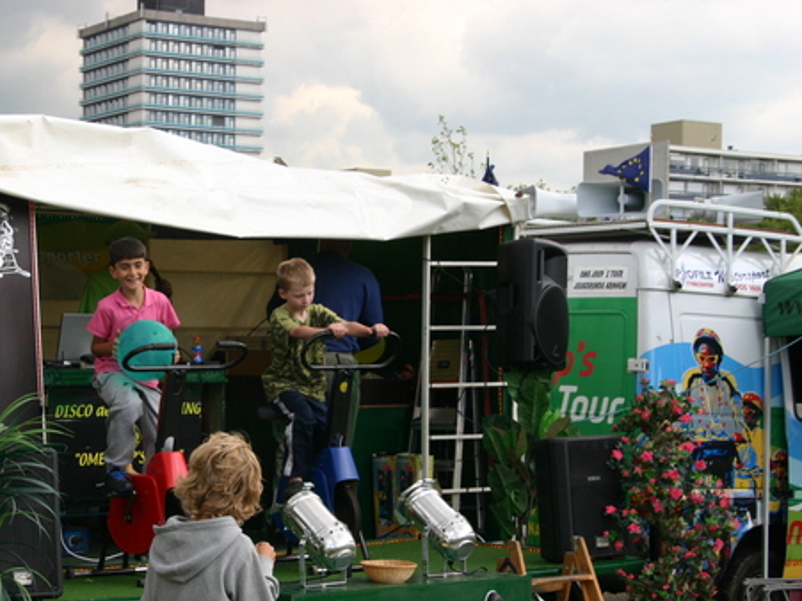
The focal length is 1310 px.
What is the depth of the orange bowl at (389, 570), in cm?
568.0
